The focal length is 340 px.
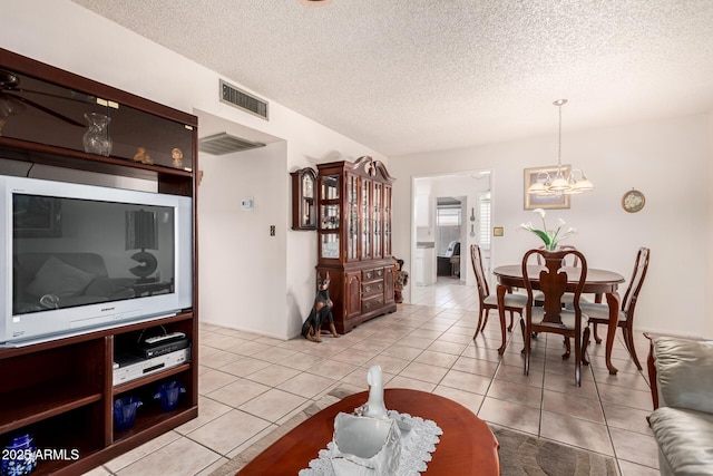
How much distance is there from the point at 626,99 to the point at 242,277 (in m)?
4.57

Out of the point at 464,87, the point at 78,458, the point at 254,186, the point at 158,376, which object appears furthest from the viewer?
the point at 254,186

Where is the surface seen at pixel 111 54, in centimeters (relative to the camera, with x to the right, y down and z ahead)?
(-158, -119, 222)

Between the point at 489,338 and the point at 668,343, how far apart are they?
2388 mm

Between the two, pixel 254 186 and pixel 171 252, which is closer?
pixel 171 252

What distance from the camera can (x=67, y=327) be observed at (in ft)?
5.37

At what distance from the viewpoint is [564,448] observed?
6.01ft

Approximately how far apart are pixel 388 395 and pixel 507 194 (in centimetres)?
420

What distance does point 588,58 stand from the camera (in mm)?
2668

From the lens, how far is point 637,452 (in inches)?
71.6

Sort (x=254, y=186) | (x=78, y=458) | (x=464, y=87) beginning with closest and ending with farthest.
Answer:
(x=78, y=458), (x=464, y=87), (x=254, y=186)

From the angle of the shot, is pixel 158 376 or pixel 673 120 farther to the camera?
pixel 673 120

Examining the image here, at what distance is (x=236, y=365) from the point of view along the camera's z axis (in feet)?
10.1

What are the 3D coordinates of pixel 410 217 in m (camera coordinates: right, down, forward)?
(0.92, -0.34, 5.83)

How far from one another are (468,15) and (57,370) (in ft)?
10.4

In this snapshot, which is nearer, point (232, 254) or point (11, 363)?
point (11, 363)

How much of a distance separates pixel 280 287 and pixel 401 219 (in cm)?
280

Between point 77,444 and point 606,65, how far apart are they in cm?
437

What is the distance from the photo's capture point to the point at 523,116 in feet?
13.1

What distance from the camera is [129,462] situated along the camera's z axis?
176 centimetres

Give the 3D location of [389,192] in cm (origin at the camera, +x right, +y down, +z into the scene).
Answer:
(50, -70, 524)

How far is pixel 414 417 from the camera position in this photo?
53.9 inches

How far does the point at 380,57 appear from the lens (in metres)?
2.70
